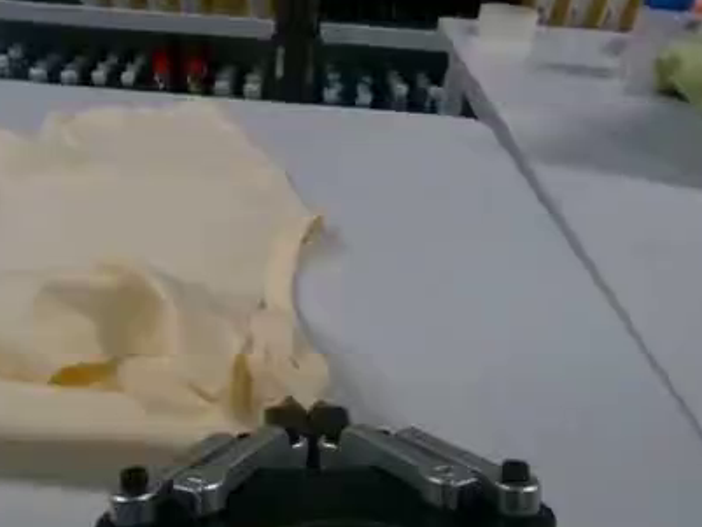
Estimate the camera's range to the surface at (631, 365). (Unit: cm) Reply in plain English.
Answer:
From the lens, the surface at (631, 365) is about 32.9 centimeters away.
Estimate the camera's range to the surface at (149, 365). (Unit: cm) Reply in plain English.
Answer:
From the lens, the surface at (149, 365) is about 25.1 centimeters away.
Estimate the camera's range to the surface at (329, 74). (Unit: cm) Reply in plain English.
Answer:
From the lens, the surface at (329, 74) is about 144.3 centimeters away.
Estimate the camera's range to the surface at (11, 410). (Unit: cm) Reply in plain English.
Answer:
From the lens, the surface at (11, 410) is about 22.4 centimeters away.
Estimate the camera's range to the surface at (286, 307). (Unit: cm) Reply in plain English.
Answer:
From the lens, the surface at (286, 307) is about 32.2 centimeters away.
